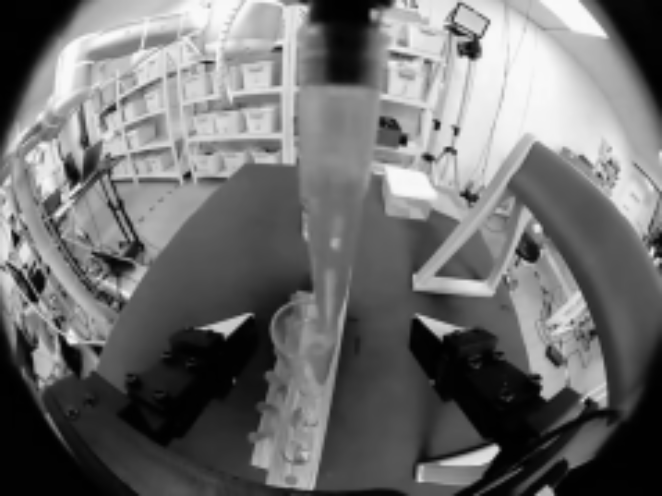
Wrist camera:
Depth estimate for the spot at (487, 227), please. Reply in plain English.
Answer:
The spot at (487, 227) appears at a camera distance of 72.5 in.
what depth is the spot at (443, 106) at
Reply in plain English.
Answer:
The distance between the camera and the spot at (443, 106) comes out to 47.7 in.
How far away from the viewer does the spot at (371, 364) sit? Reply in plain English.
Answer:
By my estimate, the spot at (371, 364) is 9.3 in from the camera.
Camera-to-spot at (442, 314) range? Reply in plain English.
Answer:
The spot at (442, 314) sits 11.4 in from the camera.
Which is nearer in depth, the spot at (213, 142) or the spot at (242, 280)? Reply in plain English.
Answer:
Comparing the spot at (213, 142) and the spot at (242, 280), the smaller distance from the camera belongs to the spot at (242, 280).
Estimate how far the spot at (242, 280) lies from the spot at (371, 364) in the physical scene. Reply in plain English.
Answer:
The actual distance between the spot at (371, 364) and the spot at (242, 280) is close to 8.9 in.
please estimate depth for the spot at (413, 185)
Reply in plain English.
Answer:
The distance between the camera and the spot at (413, 185) comes out to 17.8 in.
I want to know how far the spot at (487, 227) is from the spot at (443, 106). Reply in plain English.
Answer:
The direct distance between the spot at (487, 227) and the spot at (443, 106) works out to 51.3 in.
